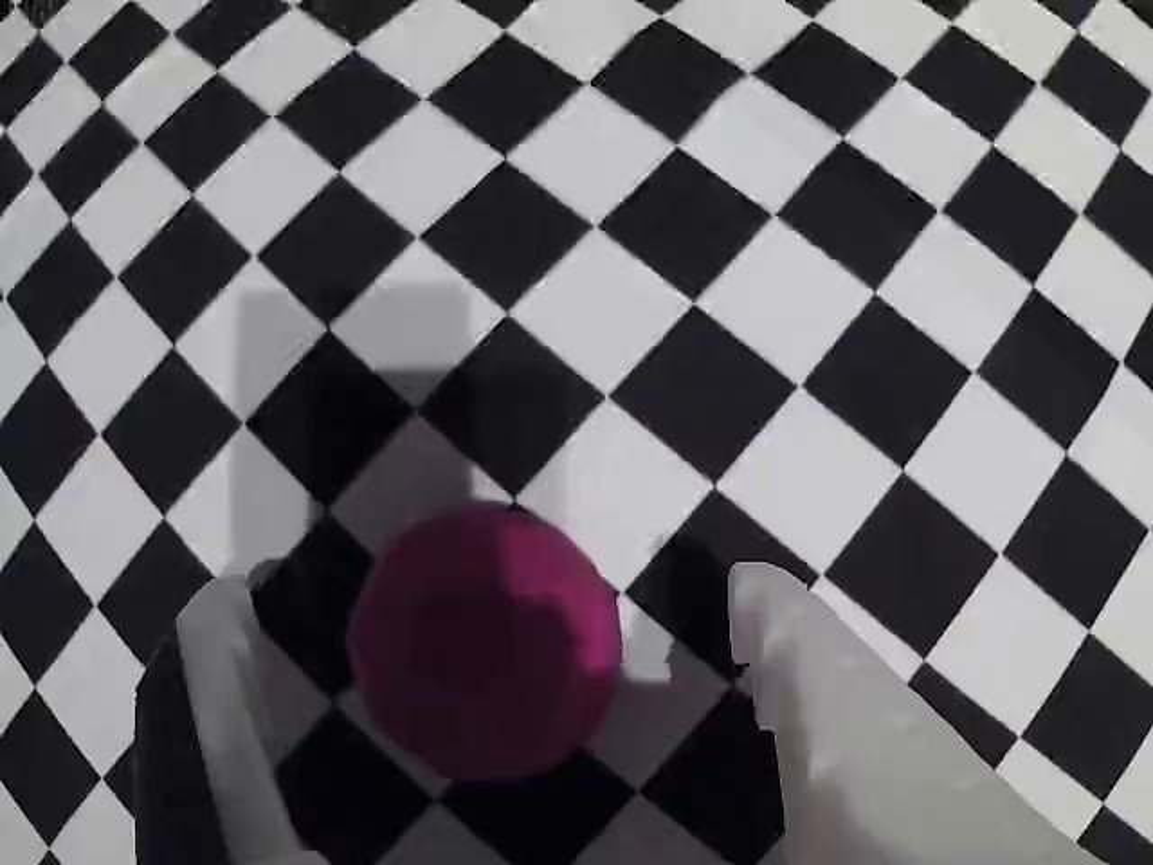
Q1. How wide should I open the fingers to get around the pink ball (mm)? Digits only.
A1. 32

